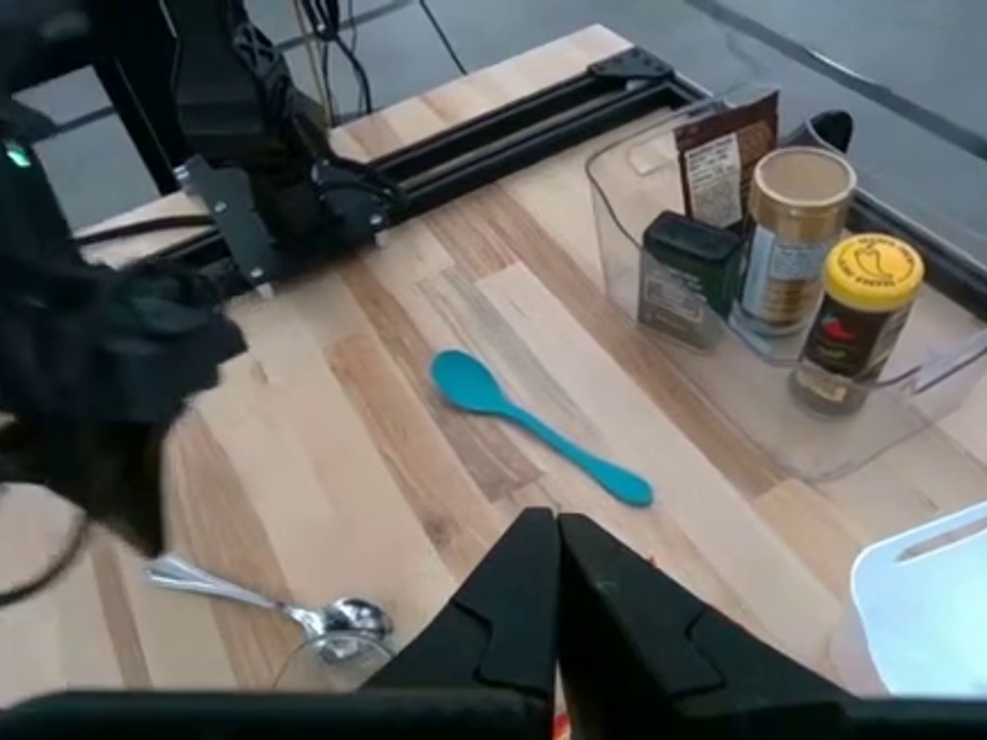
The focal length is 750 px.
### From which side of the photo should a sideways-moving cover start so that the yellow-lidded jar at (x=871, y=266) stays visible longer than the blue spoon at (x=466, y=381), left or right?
left

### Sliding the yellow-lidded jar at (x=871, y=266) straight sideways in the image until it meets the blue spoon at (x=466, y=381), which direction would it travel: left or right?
left

